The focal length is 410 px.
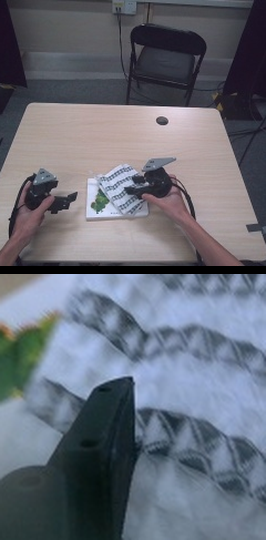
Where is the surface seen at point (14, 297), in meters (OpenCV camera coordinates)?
(-0.054, -0.050, 0.194)

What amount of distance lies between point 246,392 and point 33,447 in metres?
0.072

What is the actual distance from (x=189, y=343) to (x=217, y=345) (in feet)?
0.041

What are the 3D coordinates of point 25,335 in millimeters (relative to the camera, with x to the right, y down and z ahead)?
(-45, -30, 179)

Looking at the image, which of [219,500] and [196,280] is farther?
[196,280]

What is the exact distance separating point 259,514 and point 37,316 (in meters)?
0.129

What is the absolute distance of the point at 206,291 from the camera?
169 mm

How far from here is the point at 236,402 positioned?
127 millimetres

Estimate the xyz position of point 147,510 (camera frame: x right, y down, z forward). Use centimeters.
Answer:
(0.4, 2.7, 11.1)

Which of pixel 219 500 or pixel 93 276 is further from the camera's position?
pixel 93 276

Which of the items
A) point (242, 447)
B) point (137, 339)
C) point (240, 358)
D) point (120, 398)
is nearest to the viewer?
point (120, 398)

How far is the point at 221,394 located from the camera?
131 mm

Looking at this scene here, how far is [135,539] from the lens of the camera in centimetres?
10.7

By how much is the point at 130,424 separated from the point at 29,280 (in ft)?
0.501

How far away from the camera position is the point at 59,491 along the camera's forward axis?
68 mm

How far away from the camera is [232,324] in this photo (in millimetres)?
156

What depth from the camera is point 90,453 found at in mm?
74

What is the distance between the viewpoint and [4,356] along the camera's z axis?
176mm

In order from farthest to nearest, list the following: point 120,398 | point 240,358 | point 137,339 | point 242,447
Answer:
point 137,339, point 240,358, point 242,447, point 120,398

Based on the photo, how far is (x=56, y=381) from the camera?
156mm

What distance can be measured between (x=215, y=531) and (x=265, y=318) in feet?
0.282

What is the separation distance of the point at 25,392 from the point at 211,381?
7.2 centimetres
